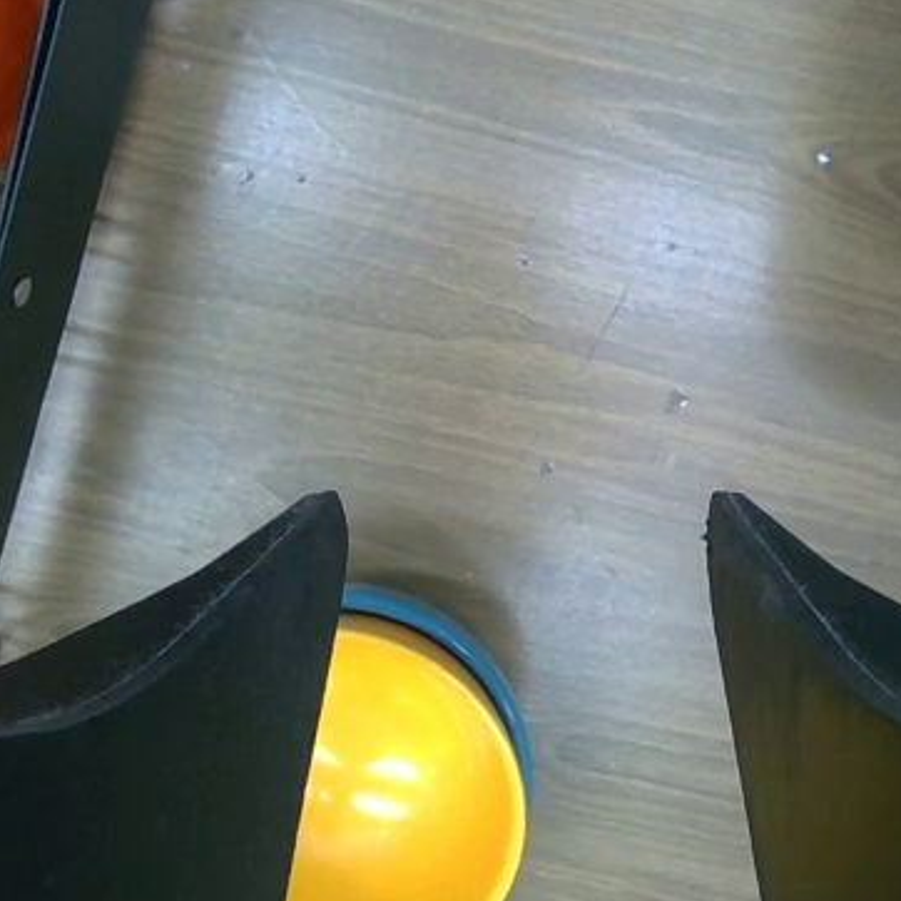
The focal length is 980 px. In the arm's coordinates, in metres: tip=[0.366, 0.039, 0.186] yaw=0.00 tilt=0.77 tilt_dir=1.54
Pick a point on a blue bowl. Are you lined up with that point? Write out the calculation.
Blue bowl: pixel (491, 680)
Where the gripper would land if lowered straight down: (526, 397)
Offset right in the picture ≈ -0.011 m
Offset up in the picture ≈ -0.080 m
Picture right, in the arm's axes = (cos(yaw), sin(yaw)) = (cos(0.00), sin(0.00)) = (1.000, 0.000)
Picture up, in the arm's axes = (-sin(yaw), cos(yaw)) = (0.000, 1.000)
Move = offset right * picture right + offset up * picture up = -0.011 * (1.000, 0.000) + (-0.080) * (0.000, 1.000) = (-0.011, -0.080) m
New position = tip + move = (0.366, 0.039) + (-0.011, -0.080) = (0.355, -0.041) m
Length of the move = sqrt((-0.011)^2 + (-0.080)^2) = 0.081 m
Lined up (within 0.02 m)? 0.081 >= 0.02, so no
